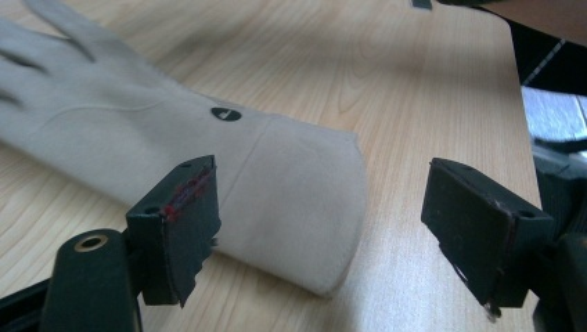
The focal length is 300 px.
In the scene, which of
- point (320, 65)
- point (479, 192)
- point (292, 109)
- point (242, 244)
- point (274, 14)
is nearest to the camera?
point (479, 192)

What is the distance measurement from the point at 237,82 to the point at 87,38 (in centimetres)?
9.2

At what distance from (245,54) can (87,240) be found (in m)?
0.207

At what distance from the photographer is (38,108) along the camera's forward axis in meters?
0.128

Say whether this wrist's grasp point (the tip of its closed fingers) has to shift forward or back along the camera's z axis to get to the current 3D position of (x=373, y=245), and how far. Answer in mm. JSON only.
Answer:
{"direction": "forward", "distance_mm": 32}

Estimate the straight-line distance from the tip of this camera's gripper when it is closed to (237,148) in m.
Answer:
0.037

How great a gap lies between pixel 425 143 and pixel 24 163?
231mm

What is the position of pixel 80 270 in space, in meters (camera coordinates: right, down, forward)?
(-0.038, 0.018, 0.053)

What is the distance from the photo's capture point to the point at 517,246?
0.215ft

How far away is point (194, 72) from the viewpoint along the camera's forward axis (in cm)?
21.9

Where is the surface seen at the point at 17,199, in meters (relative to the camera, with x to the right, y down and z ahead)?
(-0.134, 0.016, 0.145)

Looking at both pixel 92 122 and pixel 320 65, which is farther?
pixel 320 65

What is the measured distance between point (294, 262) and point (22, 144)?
122 mm

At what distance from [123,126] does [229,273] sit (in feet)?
0.253

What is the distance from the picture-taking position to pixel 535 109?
0.792 metres

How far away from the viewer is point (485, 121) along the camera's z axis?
0.210 m

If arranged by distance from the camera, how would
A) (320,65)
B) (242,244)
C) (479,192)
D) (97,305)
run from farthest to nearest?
(320,65) > (242,244) > (479,192) > (97,305)

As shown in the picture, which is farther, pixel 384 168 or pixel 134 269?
pixel 384 168

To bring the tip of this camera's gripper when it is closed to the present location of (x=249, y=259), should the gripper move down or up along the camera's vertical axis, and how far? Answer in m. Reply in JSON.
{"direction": "down", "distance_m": 0.029}

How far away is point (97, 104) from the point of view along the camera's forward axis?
0.131m

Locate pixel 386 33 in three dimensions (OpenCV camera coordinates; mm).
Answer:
(87, -123, 278)

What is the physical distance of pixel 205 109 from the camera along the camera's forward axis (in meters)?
0.132

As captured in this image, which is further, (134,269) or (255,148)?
(255,148)

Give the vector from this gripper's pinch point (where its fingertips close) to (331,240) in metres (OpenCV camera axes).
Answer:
(0.005, 0.022, 0.005)

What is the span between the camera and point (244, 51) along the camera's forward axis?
0.242m

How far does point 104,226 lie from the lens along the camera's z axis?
13.9 centimetres
